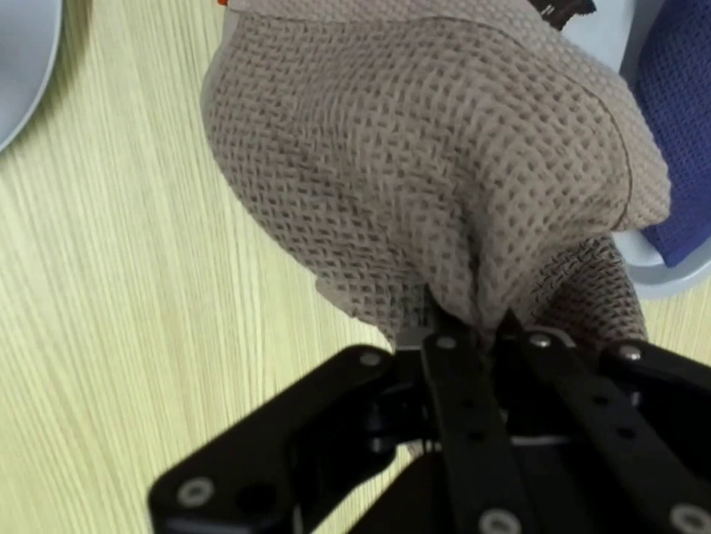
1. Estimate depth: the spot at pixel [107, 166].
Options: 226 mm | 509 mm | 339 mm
339 mm
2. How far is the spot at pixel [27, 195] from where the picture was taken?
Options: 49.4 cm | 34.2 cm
34.2 cm
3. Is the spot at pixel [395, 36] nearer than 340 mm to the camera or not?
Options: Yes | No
Yes
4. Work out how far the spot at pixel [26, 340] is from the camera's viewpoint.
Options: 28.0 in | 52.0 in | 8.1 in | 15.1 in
15.1 in
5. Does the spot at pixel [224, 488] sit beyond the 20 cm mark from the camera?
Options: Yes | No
No
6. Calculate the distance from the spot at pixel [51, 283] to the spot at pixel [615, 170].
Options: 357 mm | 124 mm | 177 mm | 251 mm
357 mm
